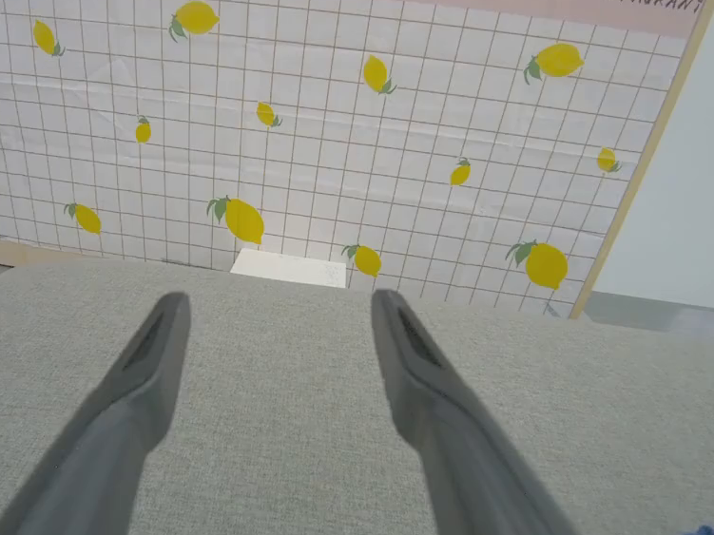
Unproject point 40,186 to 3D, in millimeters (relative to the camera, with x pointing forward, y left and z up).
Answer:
(873, 665, 175)

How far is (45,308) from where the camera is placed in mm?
330

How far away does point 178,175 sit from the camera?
874 mm

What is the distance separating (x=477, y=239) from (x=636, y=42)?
0.39 m

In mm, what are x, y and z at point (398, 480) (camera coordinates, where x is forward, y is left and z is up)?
(247, -21, -110)

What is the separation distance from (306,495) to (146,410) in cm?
17.8

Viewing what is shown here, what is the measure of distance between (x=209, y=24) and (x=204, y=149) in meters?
0.21

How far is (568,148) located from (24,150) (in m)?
1.03

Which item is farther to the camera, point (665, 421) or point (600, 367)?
point (600, 367)

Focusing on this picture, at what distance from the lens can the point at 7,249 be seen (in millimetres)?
941

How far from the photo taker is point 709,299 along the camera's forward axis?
1.25 metres

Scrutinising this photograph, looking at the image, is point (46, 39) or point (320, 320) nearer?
point (320, 320)

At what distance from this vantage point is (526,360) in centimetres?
37.3

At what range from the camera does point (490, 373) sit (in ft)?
1.14

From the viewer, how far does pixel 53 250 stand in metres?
0.93

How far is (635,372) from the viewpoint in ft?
1.28

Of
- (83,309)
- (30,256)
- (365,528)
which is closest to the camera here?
(365,528)

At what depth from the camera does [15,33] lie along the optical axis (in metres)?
0.73

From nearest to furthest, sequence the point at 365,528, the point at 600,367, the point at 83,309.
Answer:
1. the point at 365,528
2. the point at 83,309
3. the point at 600,367

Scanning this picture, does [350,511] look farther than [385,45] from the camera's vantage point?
No

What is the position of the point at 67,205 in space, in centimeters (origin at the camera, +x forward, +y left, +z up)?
(89.5, 61.2, 13.5)

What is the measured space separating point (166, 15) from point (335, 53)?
29.4cm

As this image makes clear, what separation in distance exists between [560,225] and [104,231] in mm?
915
